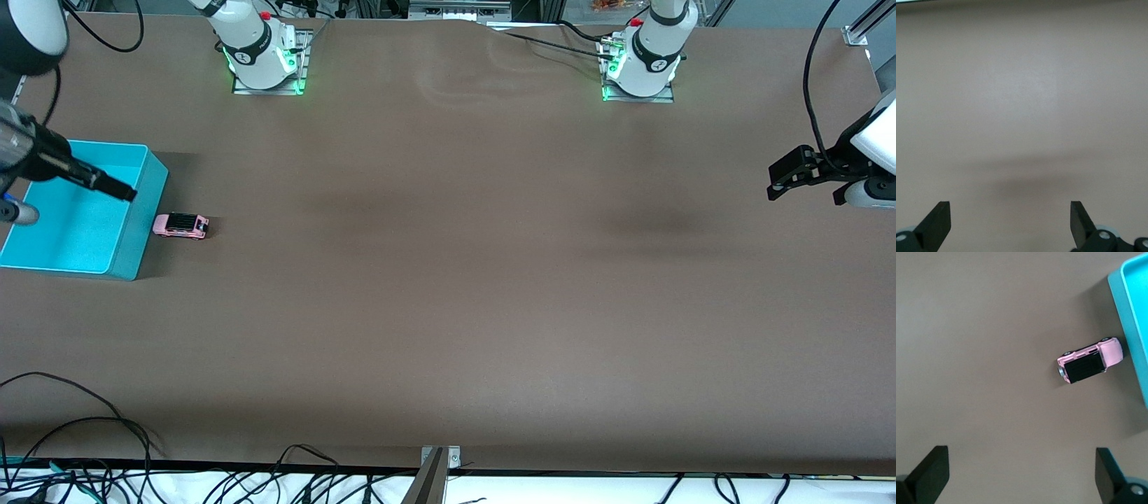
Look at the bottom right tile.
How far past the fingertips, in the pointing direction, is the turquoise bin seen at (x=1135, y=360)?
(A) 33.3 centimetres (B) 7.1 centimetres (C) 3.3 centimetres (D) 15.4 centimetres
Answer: A
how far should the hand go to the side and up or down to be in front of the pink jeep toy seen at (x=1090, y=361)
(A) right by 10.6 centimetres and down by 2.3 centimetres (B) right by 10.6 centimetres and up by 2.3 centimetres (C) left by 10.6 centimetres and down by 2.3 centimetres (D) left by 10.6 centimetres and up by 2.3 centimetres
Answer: B
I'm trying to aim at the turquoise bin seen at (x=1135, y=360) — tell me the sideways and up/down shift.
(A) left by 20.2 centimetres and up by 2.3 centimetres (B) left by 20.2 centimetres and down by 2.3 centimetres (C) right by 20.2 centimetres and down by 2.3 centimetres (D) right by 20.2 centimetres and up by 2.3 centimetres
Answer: D
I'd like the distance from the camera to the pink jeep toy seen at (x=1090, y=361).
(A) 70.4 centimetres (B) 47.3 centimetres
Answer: B
